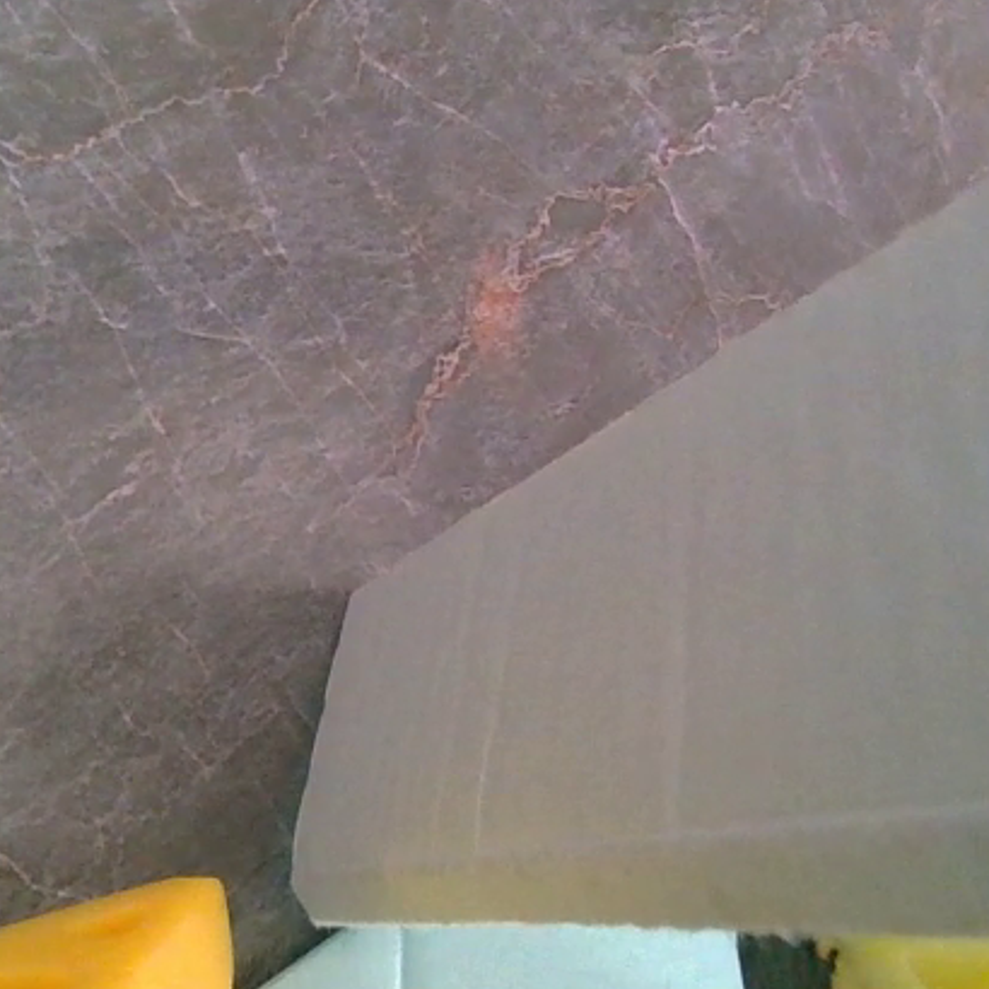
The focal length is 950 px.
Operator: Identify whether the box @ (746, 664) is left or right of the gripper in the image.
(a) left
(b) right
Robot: b
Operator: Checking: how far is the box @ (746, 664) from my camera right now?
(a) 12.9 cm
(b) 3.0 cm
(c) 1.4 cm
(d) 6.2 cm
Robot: d
